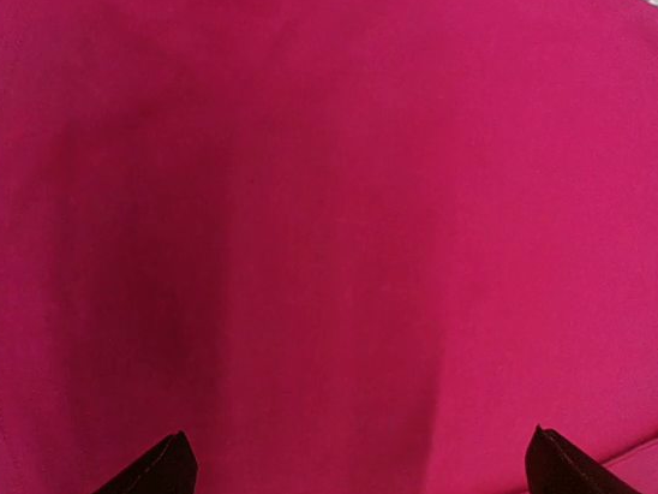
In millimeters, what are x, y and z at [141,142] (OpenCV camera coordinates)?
(-58, -32, 112)

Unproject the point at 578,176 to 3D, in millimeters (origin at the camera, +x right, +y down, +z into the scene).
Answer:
(104, -30, 146)

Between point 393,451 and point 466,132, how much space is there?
0.388 feet

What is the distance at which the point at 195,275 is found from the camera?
0.118 m

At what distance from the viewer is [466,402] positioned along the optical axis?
14.0cm

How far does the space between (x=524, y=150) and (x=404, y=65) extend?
0.056 metres

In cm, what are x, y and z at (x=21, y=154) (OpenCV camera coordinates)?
(-10.0, -3.0, 10.4)

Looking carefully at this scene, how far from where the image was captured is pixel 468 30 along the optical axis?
13.2 cm

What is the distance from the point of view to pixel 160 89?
0.113 meters

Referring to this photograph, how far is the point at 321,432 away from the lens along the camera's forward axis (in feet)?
0.421

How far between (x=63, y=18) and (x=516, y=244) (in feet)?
0.599

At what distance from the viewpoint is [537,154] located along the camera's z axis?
0.462 ft

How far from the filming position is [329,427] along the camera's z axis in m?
0.129

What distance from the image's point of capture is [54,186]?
0.351ft

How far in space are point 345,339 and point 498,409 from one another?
0.073 m

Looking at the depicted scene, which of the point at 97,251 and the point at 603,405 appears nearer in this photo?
the point at 97,251

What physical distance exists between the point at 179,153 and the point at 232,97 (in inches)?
0.92

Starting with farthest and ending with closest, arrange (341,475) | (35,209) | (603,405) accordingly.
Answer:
(603,405), (341,475), (35,209)

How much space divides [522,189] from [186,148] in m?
0.119

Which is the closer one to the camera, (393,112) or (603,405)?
(393,112)

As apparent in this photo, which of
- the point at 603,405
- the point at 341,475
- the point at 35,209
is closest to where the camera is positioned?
the point at 35,209

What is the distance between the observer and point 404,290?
0.132 meters
